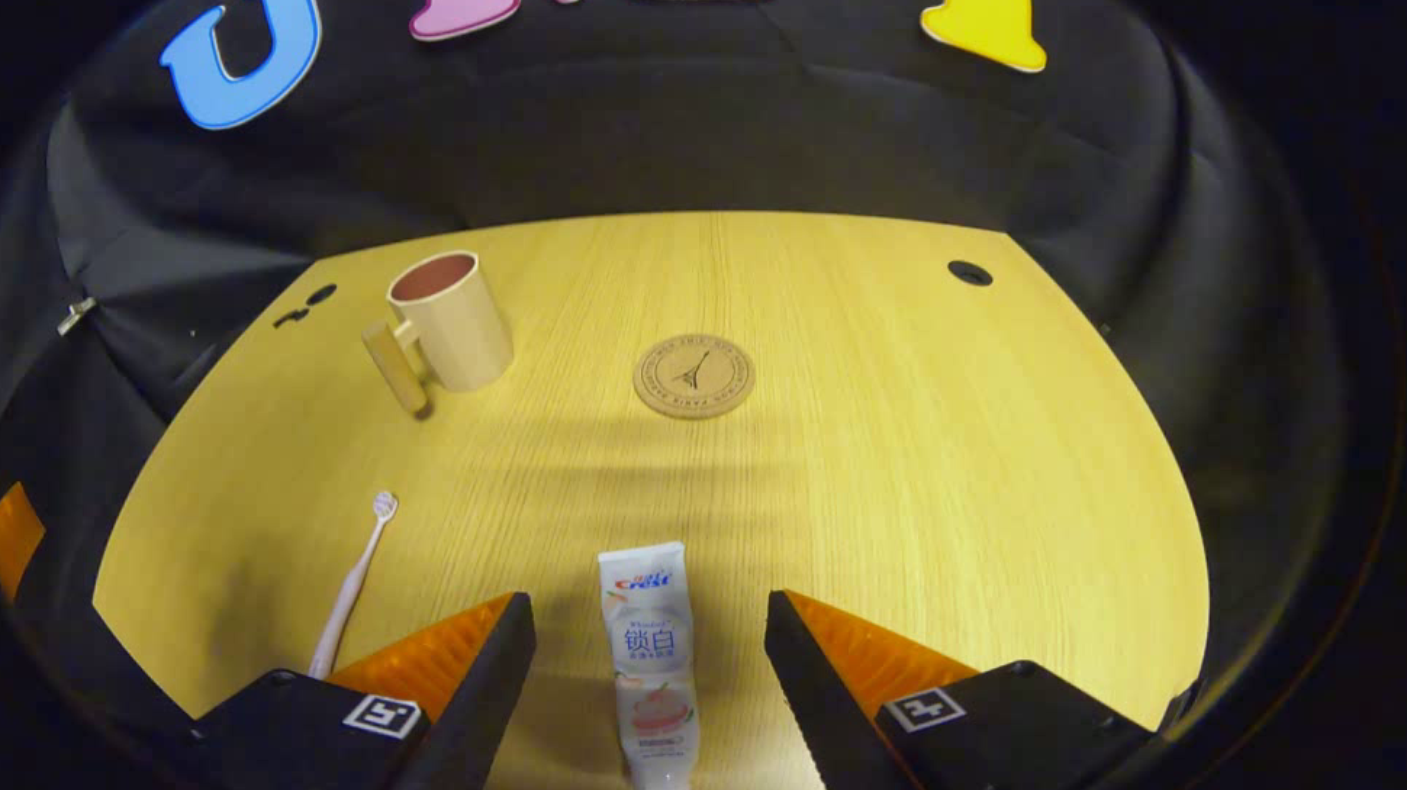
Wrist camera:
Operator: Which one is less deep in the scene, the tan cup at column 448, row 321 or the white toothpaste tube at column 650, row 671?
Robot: Looks like the white toothpaste tube.
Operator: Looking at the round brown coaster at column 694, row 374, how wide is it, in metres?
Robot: Probably around 0.093 m.
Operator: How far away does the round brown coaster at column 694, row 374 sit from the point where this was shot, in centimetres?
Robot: 36.3 cm, roughly.
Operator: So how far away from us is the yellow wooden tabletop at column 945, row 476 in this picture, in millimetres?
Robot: Looks like 263 mm.
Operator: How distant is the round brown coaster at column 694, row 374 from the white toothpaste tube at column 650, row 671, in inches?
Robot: Looks like 9.6 in.
